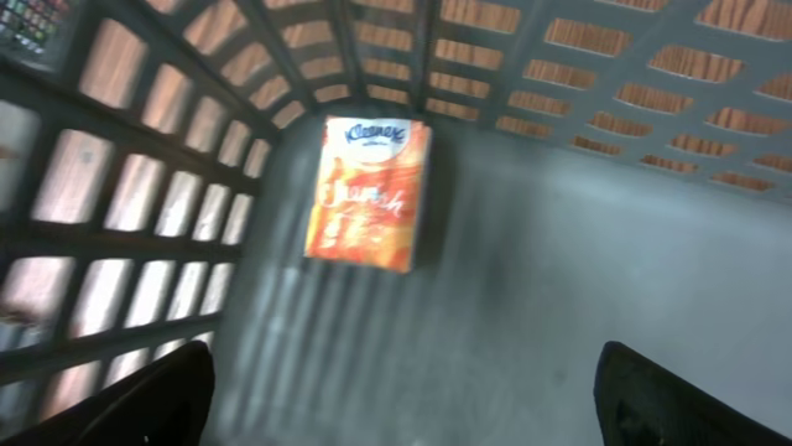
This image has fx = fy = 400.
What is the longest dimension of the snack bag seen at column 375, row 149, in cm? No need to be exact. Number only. 7
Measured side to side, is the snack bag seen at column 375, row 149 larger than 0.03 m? Yes
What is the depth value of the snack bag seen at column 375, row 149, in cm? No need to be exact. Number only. 20
